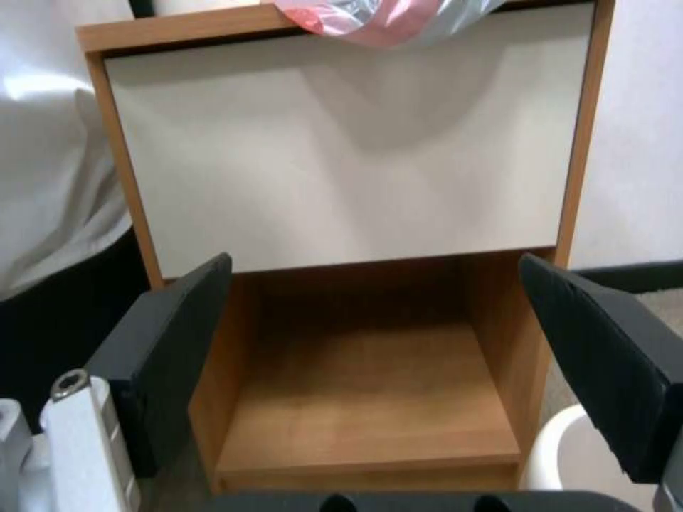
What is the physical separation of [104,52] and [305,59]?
0.147m

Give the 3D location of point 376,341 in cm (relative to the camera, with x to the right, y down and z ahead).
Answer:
(5.7, 11.0, 59.3)

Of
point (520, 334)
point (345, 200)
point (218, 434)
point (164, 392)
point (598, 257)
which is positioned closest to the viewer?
point (164, 392)

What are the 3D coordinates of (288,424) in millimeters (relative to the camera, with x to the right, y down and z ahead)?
(-78, 182, 500)

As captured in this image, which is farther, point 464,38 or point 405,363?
point 405,363

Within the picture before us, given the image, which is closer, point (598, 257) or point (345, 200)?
point (345, 200)

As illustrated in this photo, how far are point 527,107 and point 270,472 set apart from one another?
1.397 ft

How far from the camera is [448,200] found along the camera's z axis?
0.292 meters

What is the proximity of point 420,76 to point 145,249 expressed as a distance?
0.264 m

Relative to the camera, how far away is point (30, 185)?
283 millimetres

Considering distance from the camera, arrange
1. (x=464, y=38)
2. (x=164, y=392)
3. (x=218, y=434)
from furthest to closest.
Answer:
1. (x=218, y=434)
2. (x=464, y=38)
3. (x=164, y=392)

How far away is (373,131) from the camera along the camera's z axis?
0.885 ft

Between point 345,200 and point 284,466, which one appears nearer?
point 345,200

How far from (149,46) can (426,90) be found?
202 mm

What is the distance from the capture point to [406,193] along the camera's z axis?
28.9cm

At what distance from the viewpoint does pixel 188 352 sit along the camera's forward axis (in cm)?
9.3

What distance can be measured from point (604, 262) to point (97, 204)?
0.886m

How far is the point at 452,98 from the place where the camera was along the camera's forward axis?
10.18 inches

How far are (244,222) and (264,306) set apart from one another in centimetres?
38.6

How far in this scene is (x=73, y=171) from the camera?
1.064 ft

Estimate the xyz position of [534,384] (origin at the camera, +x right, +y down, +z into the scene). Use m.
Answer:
(0.201, 0.102, 0.364)

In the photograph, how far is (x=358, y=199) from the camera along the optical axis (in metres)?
0.293

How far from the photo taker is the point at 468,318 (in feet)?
1.937
